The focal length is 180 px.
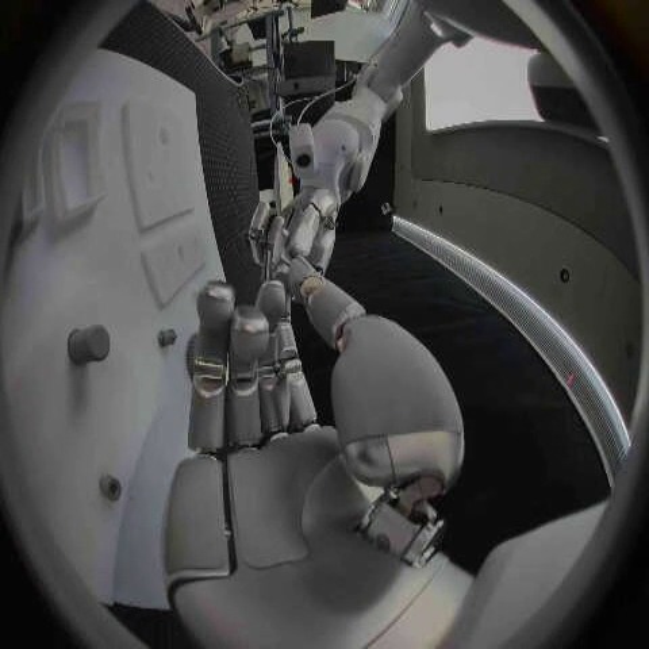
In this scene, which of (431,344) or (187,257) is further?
(431,344)

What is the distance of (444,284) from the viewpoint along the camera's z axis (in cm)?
146.6

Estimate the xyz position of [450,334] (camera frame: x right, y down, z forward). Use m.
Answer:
(0.877, 0.056, 1.030)

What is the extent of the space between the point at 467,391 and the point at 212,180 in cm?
117.8

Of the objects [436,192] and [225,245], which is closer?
[225,245]

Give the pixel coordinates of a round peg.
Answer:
(88, 342)

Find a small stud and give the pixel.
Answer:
(110, 487)

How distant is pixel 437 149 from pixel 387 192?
106.3 cm

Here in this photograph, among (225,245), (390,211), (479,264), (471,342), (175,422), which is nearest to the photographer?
(175,422)

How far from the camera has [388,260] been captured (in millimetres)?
1905

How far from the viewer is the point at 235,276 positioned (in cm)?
37.8

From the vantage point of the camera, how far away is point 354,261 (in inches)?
77.33

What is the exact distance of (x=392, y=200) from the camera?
238.9 centimetres

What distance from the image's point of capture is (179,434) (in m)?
0.15

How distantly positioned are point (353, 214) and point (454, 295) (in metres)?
1.76

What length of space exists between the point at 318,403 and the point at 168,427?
30.79 inches

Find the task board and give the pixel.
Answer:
[81, 242]

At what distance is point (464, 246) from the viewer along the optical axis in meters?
1.34

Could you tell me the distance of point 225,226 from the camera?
0.32 m

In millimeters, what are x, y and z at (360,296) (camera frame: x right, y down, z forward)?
(332, -181, 1464)
